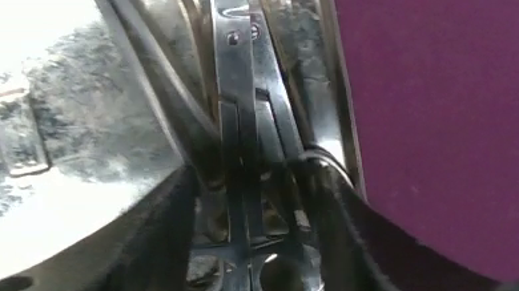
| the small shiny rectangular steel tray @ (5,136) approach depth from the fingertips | 0.5 centimeters |
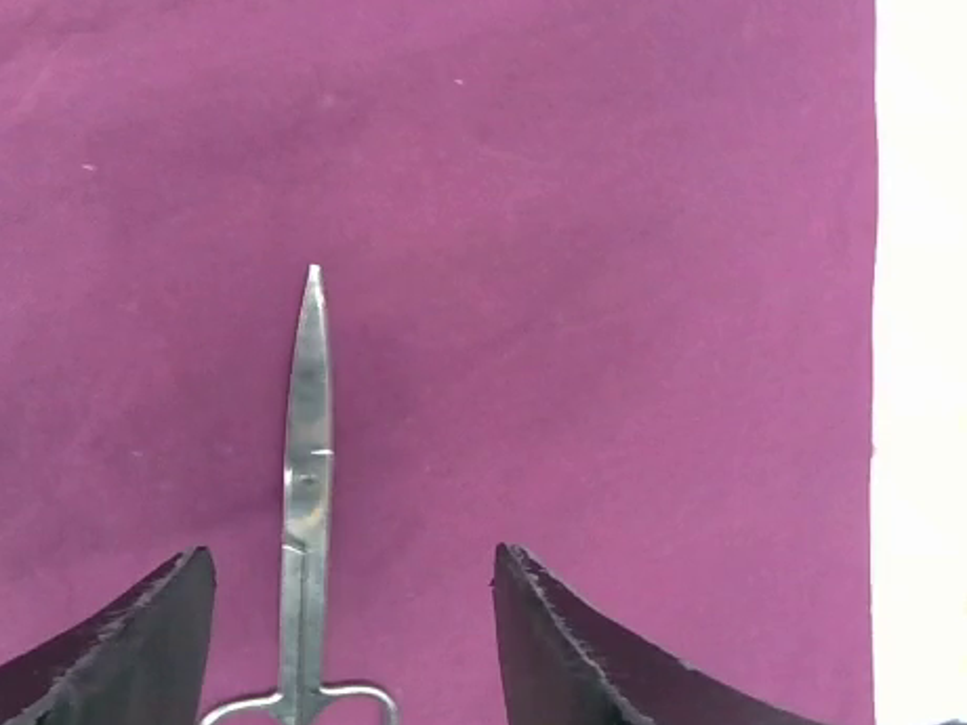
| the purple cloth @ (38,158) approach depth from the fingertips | 5.9 centimeters |
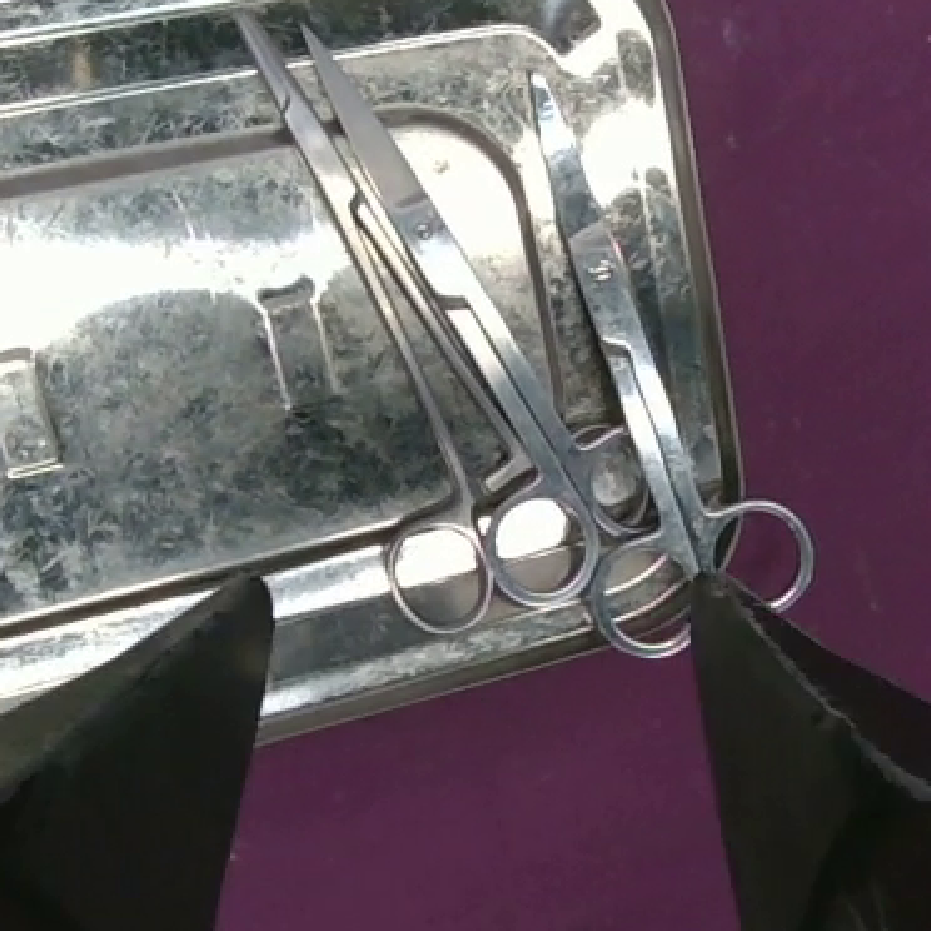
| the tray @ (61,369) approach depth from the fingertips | 6.4 centimeters |
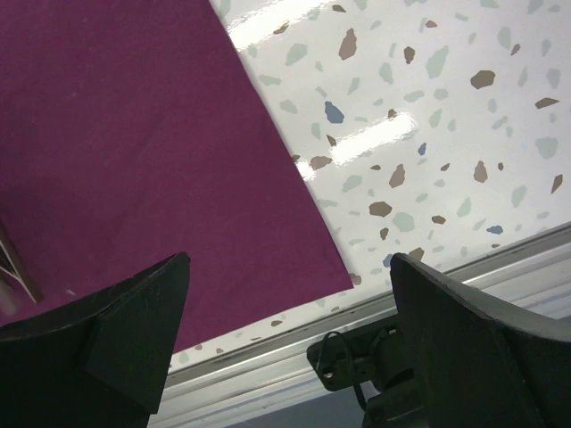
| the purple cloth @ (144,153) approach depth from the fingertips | 16.1 centimeters |
